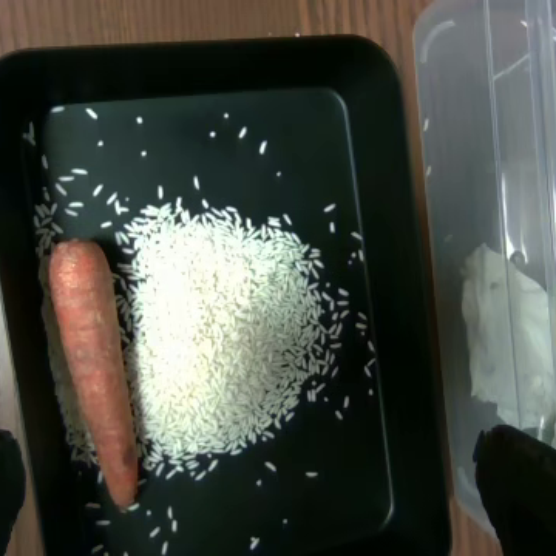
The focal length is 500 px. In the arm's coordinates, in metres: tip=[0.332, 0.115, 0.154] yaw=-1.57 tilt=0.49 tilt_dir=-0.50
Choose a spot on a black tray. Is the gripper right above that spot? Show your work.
Black tray: at (309, 90)
Where the gripper would land: (163, 336)
Error right in the image ≈ 0.076 m
Error up in the image ≈ 0.129 m
Image right, in the arm's axes = (cos(yaw), sin(yaw)) = (cos(-1.57), sin(-1.57)) = (0.001, -1.000)
Image up, in the arm's axes = (-sin(yaw), cos(yaw)) = (1.000, 0.001)
Move = error right * image right + error up * image up = 0.076 * (0.001, -1.000) + 0.129 * (1.000, 0.001) = (0.129, -0.076) m
New position = tip + move = (0.332, 0.115) + (0.129, -0.076) = (0.461, 0.039) m
Length of the move = sqrt(0.129^2 + (-0.076)^2) = 0.150 m
Lined up (within 0.02 m)? 0.150 >= 0.02, so no
